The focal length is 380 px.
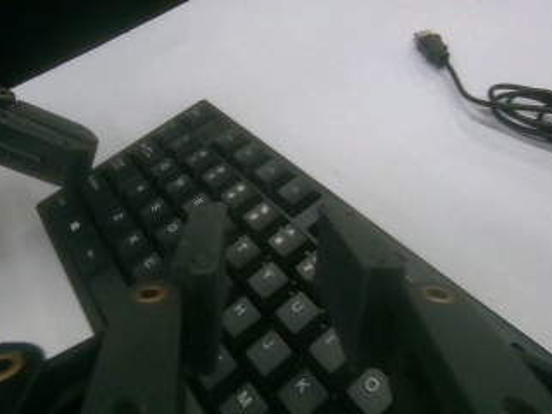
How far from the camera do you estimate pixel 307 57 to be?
11.96 inches

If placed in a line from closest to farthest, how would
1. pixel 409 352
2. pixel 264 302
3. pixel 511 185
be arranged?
pixel 409 352
pixel 264 302
pixel 511 185

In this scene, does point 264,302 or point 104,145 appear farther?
point 104,145

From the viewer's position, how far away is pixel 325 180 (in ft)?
0.73

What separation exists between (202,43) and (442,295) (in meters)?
0.33

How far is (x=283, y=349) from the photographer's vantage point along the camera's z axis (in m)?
0.14

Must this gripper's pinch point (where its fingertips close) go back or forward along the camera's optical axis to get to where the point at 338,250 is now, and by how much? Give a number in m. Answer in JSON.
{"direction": "back", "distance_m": 0.026}

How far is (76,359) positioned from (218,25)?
14.18 inches

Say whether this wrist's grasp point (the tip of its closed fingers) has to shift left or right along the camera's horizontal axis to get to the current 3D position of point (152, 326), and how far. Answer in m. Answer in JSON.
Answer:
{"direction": "left", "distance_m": 0.018}

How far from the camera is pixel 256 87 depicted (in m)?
0.29

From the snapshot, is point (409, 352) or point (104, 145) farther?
point (104, 145)

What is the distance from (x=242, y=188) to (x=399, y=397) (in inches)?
5.31

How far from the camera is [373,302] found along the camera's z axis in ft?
0.25

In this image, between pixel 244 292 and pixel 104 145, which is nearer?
pixel 244 292

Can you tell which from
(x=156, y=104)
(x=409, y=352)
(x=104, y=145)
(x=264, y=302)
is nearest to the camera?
(x=409, y=352)

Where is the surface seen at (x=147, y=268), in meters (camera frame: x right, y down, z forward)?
(-0.061, 0.029, 0.172)

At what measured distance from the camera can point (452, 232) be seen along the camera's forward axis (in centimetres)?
19.3

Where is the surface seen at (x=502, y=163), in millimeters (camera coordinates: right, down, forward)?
(123, -24, 217)

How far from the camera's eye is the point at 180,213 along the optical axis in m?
0.19

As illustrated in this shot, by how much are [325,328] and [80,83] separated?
301 mm

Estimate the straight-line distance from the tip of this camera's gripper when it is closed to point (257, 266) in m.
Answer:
0.06

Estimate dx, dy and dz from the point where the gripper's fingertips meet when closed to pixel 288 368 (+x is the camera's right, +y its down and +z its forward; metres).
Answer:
(0.007, 0.053, 0.026)

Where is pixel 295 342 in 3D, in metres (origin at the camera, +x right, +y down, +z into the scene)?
(0.007, 0.052, 0.145)

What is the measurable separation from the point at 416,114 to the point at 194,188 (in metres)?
0.15

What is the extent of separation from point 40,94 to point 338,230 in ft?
1.10

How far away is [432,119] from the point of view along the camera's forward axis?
0.24m

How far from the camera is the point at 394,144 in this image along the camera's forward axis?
0.23 m
